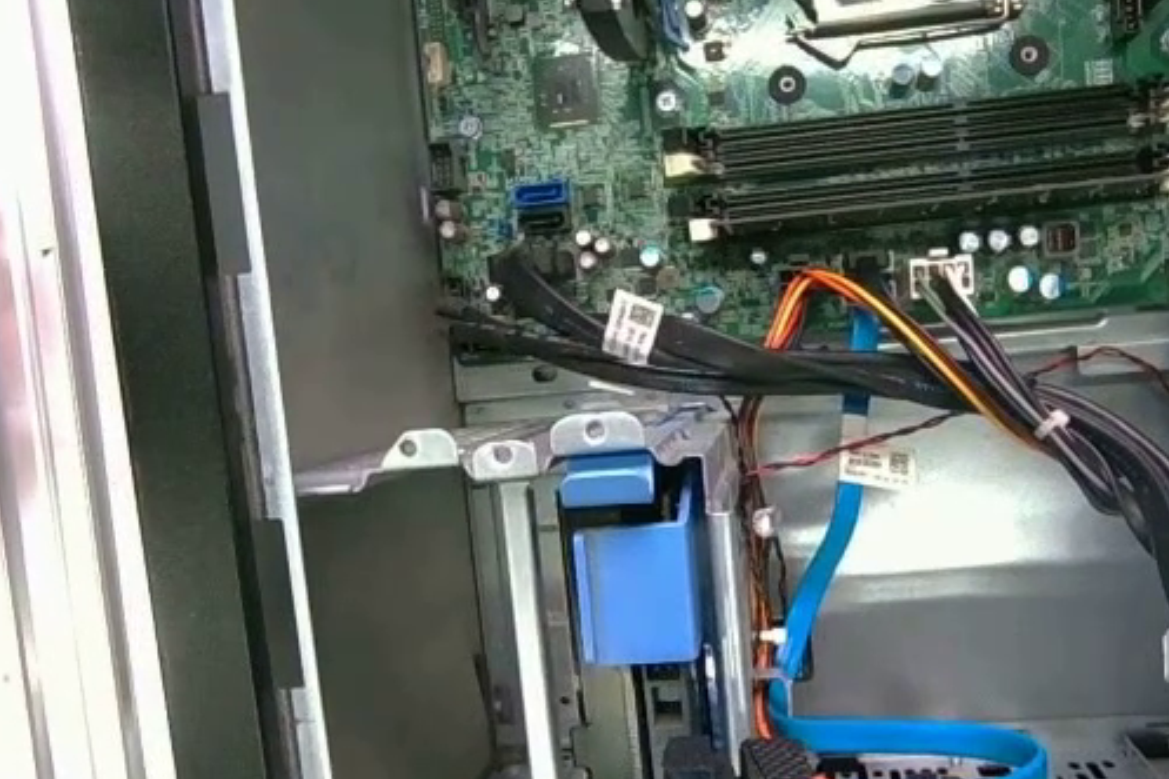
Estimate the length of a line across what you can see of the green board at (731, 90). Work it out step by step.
Actual size: about 20.7 cm
Endpoints: (426, 90), (1064, 90)
Size in the image = 1064 - 426 = 638 px
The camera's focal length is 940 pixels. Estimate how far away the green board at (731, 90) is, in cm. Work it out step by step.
Depth = focal length * actual size / size in the image = 940 * 20.7 / 638 = 30.5 cm
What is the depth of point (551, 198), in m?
0.309
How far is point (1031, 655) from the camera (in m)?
0.328
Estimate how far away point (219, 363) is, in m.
0.166
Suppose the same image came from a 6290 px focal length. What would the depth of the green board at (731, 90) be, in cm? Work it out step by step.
Depth = focal length * actual size / size in the image = 6290 * 20.7 / 638 = 204.1 cm
